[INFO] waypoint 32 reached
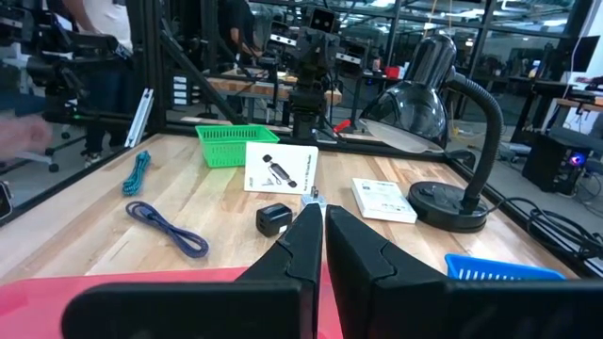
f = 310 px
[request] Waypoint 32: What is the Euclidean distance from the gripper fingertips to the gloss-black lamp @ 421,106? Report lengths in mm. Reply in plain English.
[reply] The gap from the gripper tips to the gloss-black lamp @ 421,106 is around 353 mm.
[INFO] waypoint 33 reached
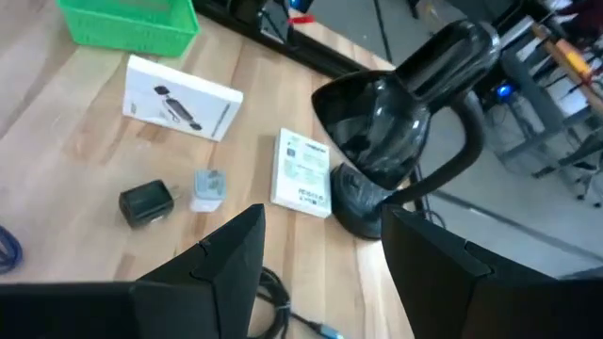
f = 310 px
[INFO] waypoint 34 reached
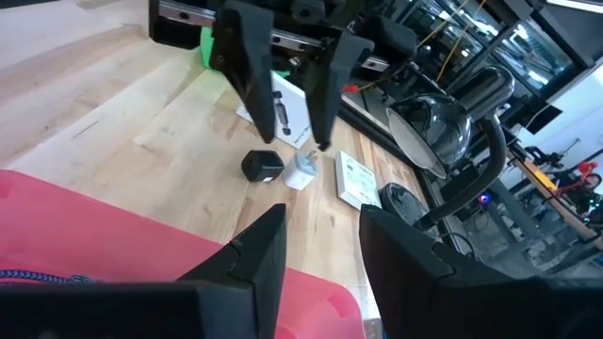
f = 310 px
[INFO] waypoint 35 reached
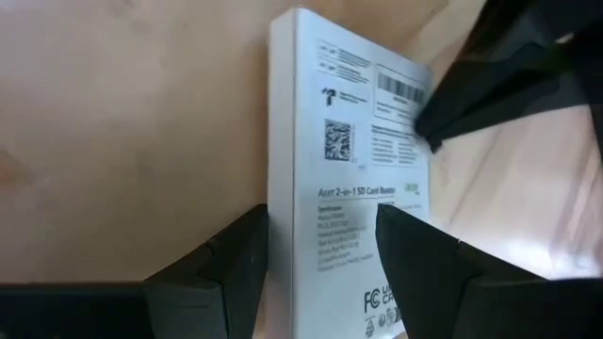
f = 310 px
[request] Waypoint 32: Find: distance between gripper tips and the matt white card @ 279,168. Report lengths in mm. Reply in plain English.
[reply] Distance from the claw tips to the matt white card @ 279,168 is estimated at 401 mm.
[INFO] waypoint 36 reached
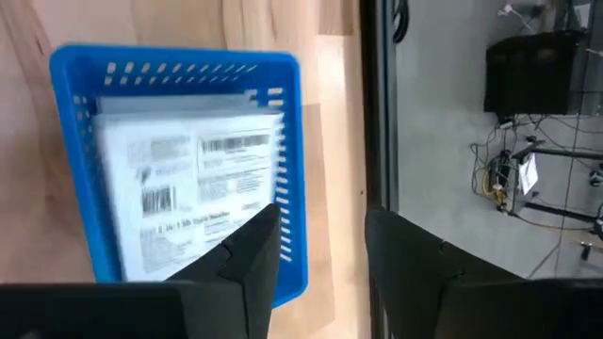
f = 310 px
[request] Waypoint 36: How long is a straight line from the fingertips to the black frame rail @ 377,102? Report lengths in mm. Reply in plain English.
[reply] Measured at the fingertips, my distance to the black frame rail @ 377,102 is 199 mm.
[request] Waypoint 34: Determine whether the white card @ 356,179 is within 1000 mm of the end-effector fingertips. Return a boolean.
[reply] true
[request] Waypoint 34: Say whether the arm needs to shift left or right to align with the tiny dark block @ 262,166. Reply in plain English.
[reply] Relative to the gripper, the tiny dark block @ 262,166 is on the left.
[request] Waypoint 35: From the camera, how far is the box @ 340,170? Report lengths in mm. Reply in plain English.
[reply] The camera's distance to the box @ 340,170 comes out to 106 mm.
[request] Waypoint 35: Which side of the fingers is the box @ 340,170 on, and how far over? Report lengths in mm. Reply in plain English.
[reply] I need to move sideways to line up with the box @ 340,170, and the move is 3 mm right.
